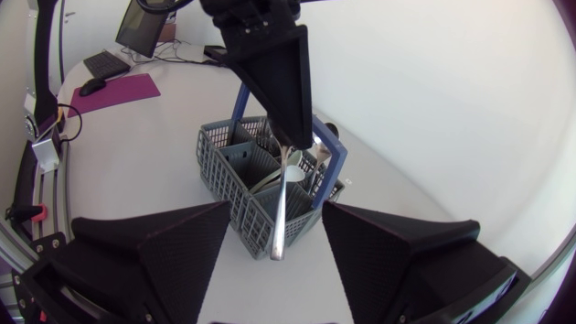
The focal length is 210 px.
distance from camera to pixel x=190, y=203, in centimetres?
around 34.3 cm

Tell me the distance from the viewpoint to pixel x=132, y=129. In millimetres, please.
around 421 mm

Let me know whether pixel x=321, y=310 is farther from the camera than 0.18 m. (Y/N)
Y

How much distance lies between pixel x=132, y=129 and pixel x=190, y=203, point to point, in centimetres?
around 28.5 cm

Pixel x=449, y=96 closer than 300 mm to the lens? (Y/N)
N

